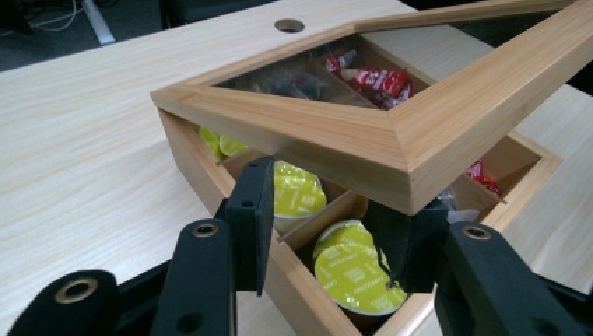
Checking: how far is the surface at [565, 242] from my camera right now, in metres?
The surface at [565, 242] sits about 0.273 metres away.

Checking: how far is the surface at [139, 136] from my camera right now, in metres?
The surface at [139, 136] sits about 0.315 metres away.

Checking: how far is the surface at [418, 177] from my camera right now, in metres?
The surface at [418, 177] sits about 0.067 metres away.

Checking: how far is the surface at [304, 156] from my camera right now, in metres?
The surface at [304, 156] sits about 0.095 metres away.

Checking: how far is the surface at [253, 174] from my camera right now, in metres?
The surface at [253, 174] sits about 0.093 metres away.

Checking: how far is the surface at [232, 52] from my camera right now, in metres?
The surface at [232, 52] sits about 0.428 metres away.

